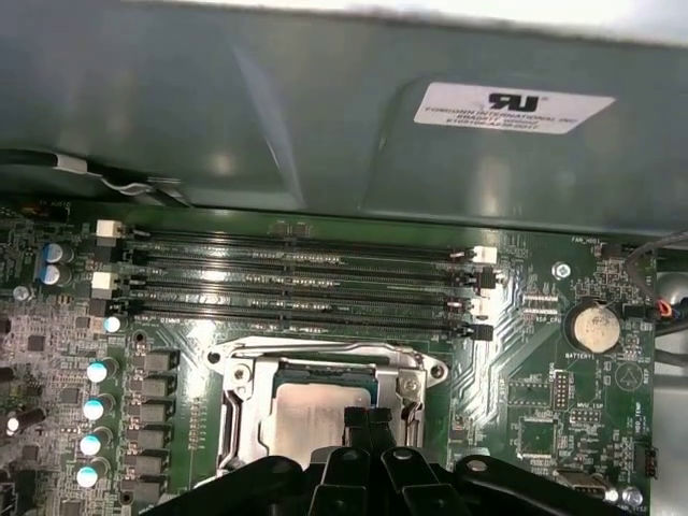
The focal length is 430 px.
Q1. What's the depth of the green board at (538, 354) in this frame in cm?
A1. Approximately 18.2 cm

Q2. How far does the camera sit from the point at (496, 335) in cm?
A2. Approximately 18.2 cm

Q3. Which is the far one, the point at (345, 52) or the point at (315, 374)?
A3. The point at (315, 374)

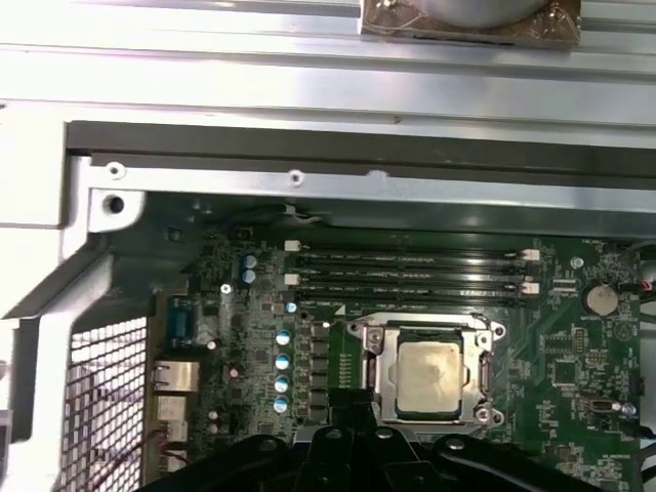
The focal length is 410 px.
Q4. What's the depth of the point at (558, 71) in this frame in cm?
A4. Approximately 29.7 cm

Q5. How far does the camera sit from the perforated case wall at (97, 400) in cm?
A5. Approximately 17.1 cm

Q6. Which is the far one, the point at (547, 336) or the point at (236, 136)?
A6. The point at (547, 336)

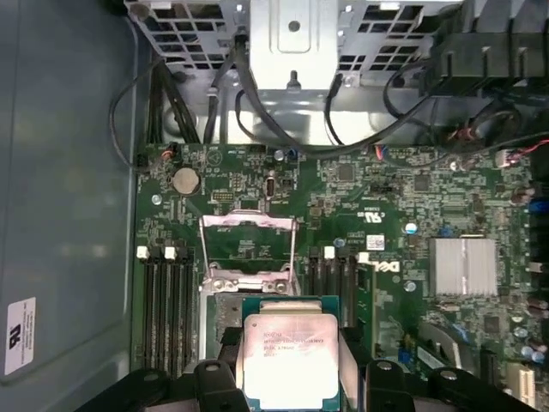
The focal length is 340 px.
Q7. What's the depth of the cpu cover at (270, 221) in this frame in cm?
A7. Approximately 24.7 cm

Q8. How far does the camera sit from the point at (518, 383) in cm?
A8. Approximately 23.9 cm

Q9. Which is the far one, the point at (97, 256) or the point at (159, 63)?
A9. The point at (159, 63)

